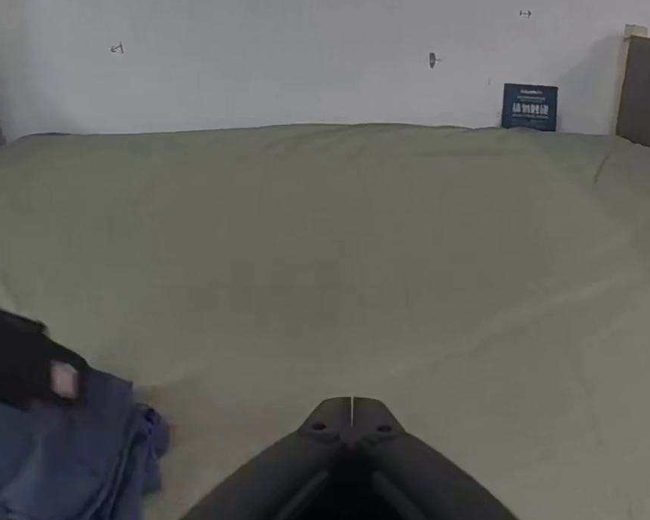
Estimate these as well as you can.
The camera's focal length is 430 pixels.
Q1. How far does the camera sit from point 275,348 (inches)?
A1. Depth: 17.2 inches.

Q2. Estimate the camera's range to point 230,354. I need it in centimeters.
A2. Roughly 43.1 centimeters from the viewpoint.

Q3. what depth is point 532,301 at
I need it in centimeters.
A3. Its depth is about 47.0 centimeters.

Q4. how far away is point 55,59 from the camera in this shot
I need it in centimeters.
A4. Around 118.5 centimeters.

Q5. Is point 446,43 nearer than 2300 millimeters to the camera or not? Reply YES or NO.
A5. YES

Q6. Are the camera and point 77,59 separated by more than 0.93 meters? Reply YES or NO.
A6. YES

